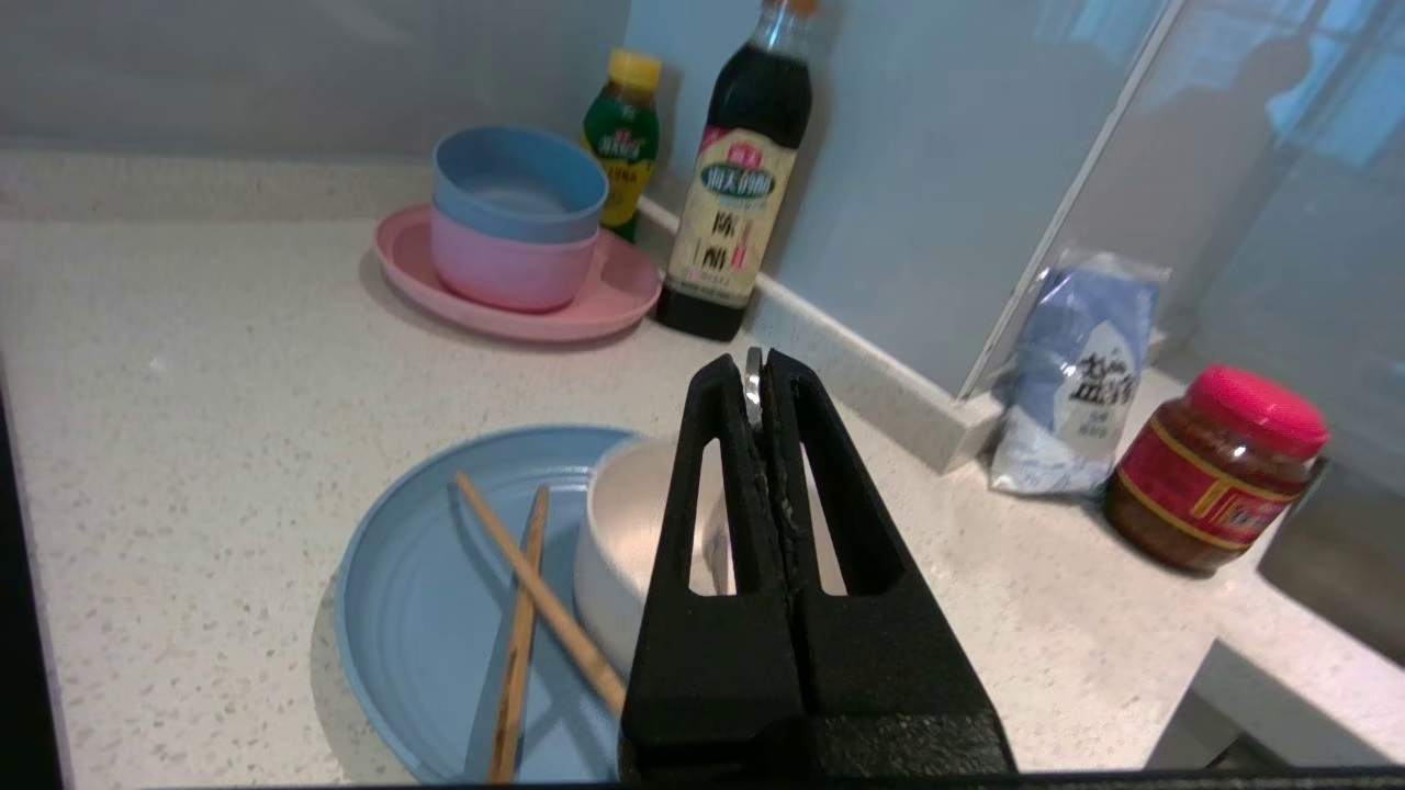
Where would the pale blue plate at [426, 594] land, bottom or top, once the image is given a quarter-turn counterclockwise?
bottom
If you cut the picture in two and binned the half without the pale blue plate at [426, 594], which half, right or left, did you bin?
right
